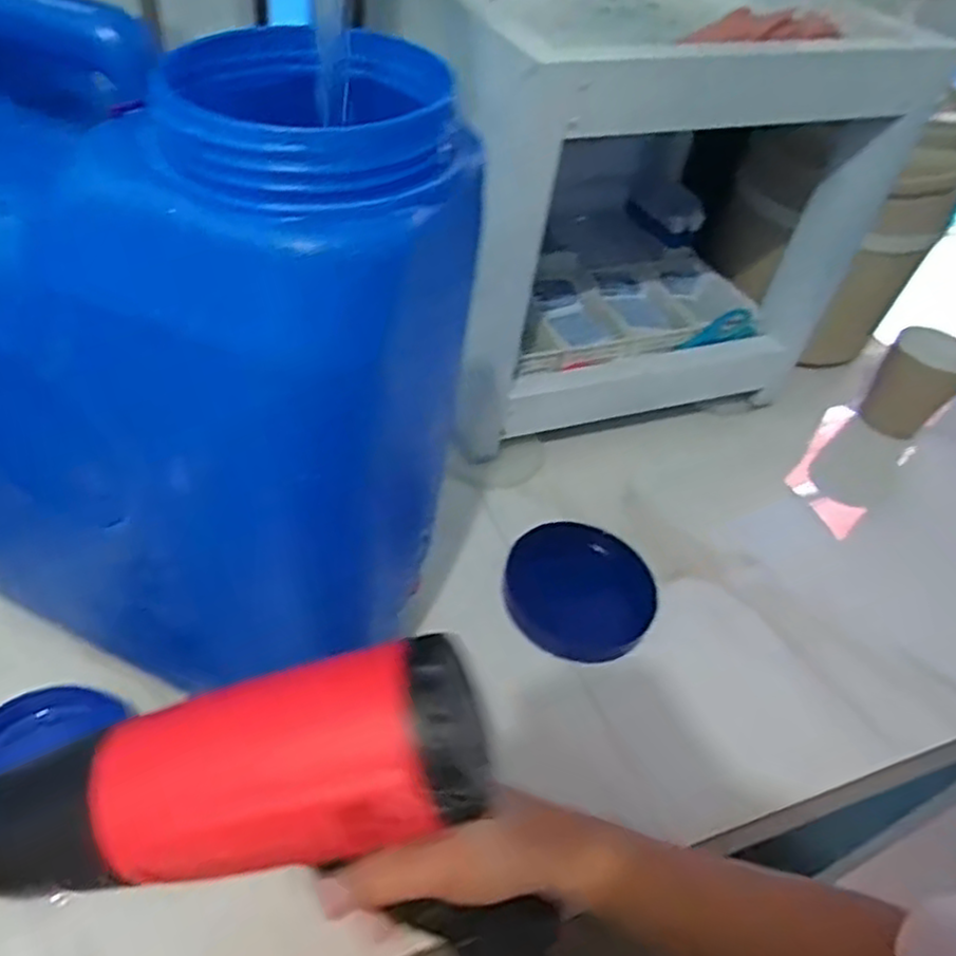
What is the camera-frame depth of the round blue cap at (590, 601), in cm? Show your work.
Edge pixels: (502, 592), (658, 592)
Actual span across the line of sight ≈ 12.7 cm
Apparent span = 658 − 502 = 156 px
Focal length ≈ 740 px
Depth = focal length × actual span ÷ apparent span = 740 × 12.7 ÷ 156 = 60.2 cm
